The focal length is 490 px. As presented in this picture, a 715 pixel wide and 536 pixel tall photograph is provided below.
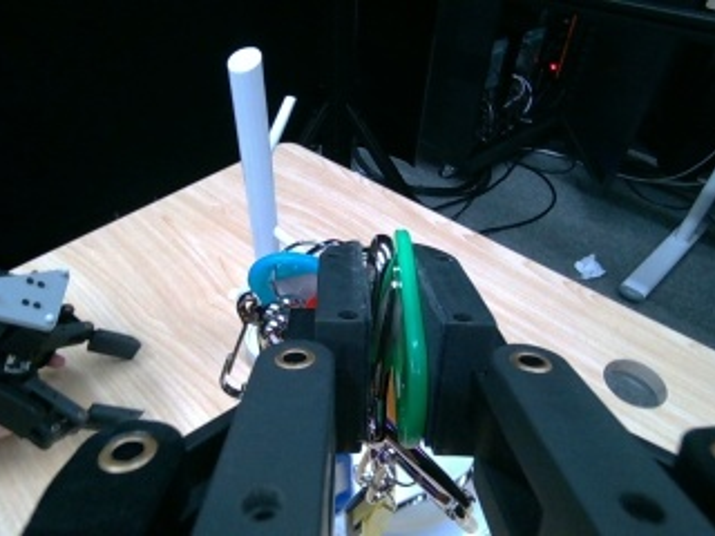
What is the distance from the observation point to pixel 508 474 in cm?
7.1

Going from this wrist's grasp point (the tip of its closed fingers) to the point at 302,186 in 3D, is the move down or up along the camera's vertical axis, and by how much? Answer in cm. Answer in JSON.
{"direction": "up", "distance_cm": 11.4}

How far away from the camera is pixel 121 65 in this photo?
0.94 meters

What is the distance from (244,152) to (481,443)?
0.867 feet

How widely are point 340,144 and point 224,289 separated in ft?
3.92

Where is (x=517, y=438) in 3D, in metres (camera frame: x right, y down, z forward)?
(0.021, 0.022, 0.063)

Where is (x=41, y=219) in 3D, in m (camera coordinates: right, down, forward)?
(-0.629, -0.096, 0.942)

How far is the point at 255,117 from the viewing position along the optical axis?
290mm

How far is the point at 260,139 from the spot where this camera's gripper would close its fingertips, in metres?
0.22

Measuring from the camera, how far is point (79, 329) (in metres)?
0.39

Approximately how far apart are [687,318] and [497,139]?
2.788 feet

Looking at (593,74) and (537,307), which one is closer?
(537,307)

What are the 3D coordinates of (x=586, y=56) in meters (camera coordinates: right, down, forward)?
(0.784, -0.725, 1.678)

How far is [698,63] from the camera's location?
1672 mm

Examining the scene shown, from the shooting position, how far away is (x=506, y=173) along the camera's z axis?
1.86m

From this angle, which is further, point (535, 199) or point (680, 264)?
point (535, 199)

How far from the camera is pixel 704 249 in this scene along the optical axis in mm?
1570

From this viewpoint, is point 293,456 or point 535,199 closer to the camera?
point 293,456

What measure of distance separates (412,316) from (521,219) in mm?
1693

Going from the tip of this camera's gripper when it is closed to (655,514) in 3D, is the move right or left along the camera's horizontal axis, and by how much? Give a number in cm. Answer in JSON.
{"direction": "right", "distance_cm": 2.4}

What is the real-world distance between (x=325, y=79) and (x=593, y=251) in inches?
39.21

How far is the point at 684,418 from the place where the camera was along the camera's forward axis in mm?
396

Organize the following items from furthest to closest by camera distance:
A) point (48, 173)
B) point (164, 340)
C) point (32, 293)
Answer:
1. point (48, 173)
2. point (164, 340)
3. point (32, 293)

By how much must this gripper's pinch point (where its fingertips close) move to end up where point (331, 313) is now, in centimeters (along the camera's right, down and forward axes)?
(-1.0, 0.1, -3.2)

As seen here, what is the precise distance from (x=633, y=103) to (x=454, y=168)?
22.32 inches

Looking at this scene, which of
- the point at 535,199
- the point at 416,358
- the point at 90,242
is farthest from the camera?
the point at 535,199

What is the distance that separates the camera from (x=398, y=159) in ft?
5.97
